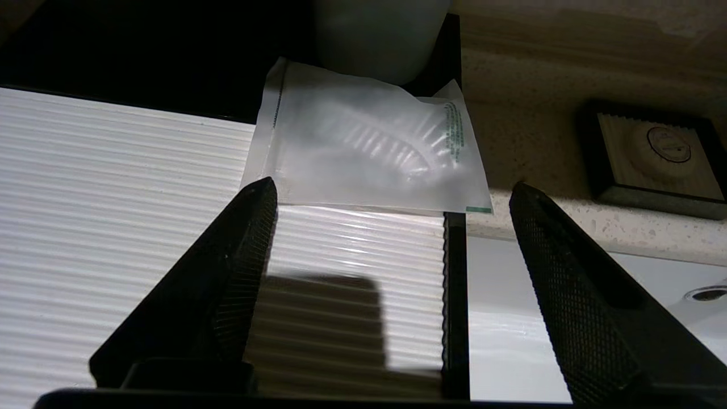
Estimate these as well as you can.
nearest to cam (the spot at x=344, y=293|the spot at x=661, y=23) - The spot at x=344, y=293
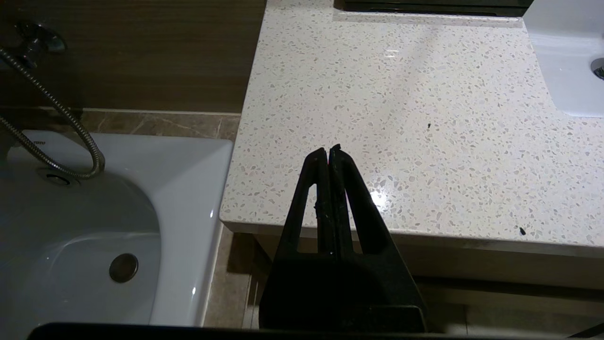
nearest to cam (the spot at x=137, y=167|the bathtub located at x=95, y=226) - The spot at x=137, y=167
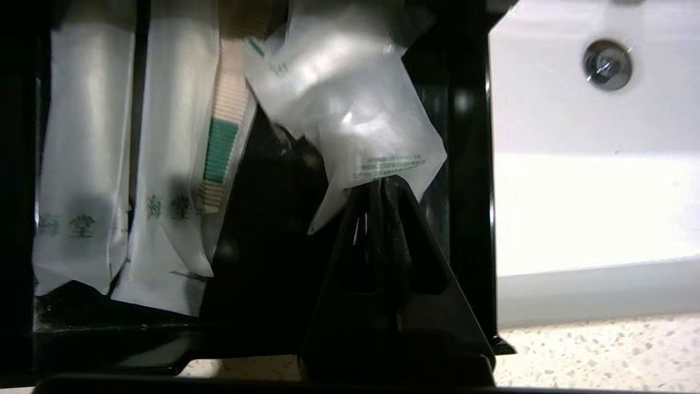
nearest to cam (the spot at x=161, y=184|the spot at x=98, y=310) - The spot at x=161, y=184
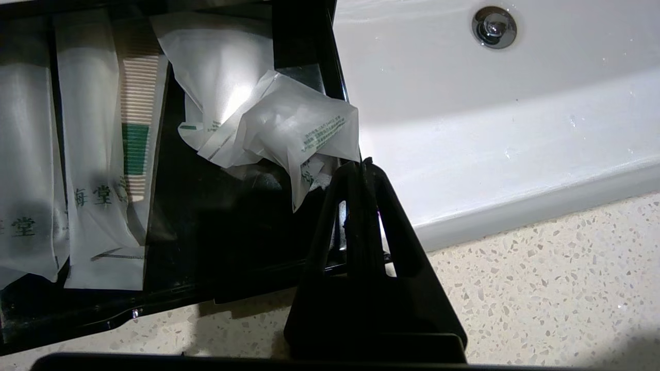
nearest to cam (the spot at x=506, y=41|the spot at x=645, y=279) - The spot at x=645, y=279
